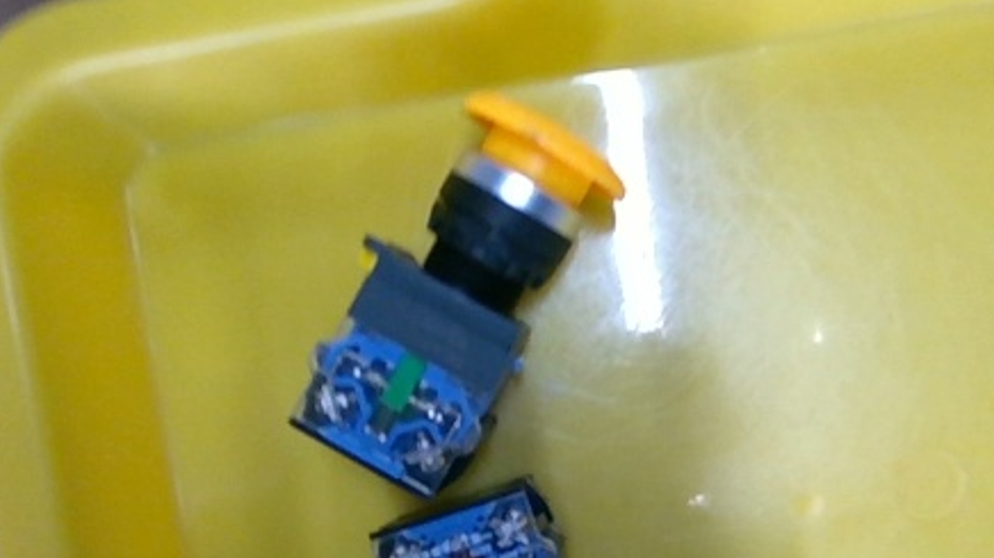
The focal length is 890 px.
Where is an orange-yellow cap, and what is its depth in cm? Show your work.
Position in the image: (525, 142)
Endpoints: (465, 102), (617, 199)
Span in the image = √((617 − 465)² + (199 − 102)²) = 180 px
Physical span ≈ 3.5 cm
Depth = focal length × physical span ÷ span in the image = 890 × 3.5 ÷ 180 = 17.3 cm
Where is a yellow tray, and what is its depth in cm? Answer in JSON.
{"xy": [924, 374], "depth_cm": 20.3}
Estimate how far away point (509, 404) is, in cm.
20.2
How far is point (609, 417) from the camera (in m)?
0.202
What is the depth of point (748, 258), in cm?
20.2
